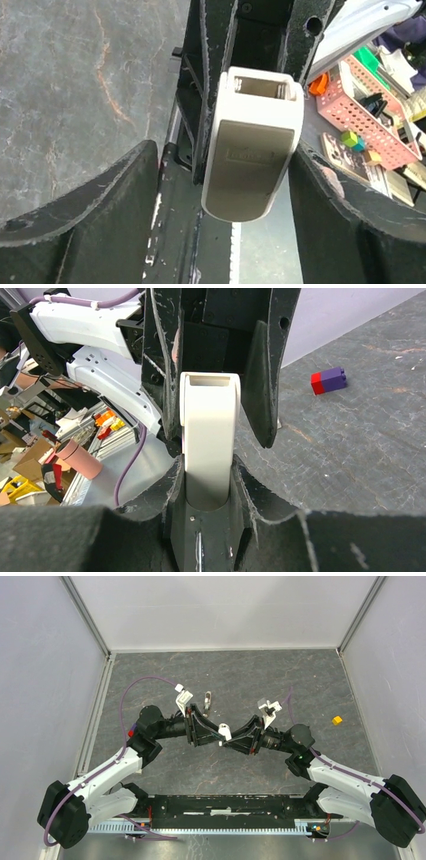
Find the depth of the stapler at pixel <253, 142>.

122 mm

Is the stapler at pixel <253, 142> positioned to the left or right of the gripper in this frame?

Right

